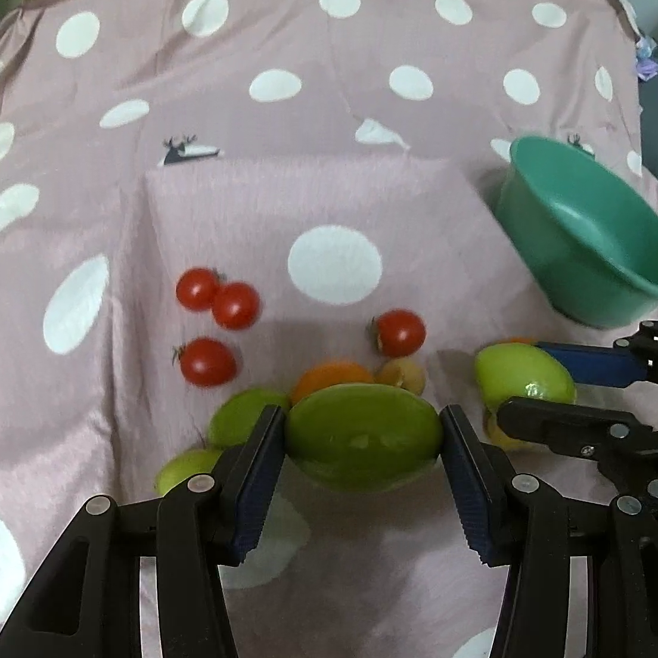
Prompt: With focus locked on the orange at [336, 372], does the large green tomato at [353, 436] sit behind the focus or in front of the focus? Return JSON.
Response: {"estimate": "in front of the focus"}

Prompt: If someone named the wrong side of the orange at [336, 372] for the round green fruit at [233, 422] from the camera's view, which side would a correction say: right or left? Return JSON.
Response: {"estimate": "left"}

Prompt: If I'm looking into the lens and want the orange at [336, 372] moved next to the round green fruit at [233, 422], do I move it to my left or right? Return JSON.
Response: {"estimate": "right"}

